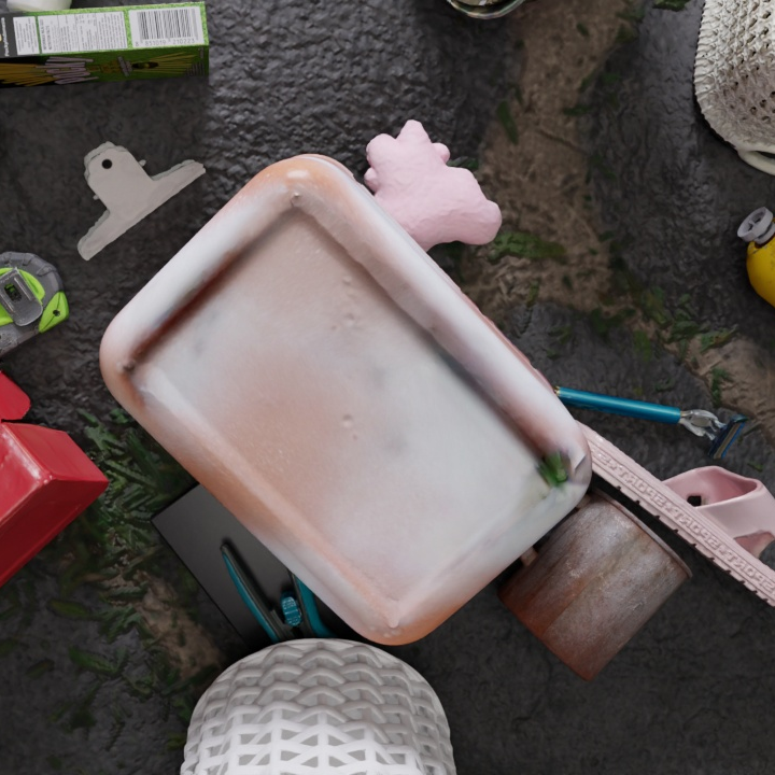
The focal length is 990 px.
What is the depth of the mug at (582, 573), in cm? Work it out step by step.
Edges: (646, 525), (537, 639)
Real span ≈ 11.0 cm
Apparent span = √((646 - 537)² + (639 - 525)²) = 158 px
Distance from the camera = focal length · real span / apparent span = 990 · 11.0 / 158 = 68.9 cm
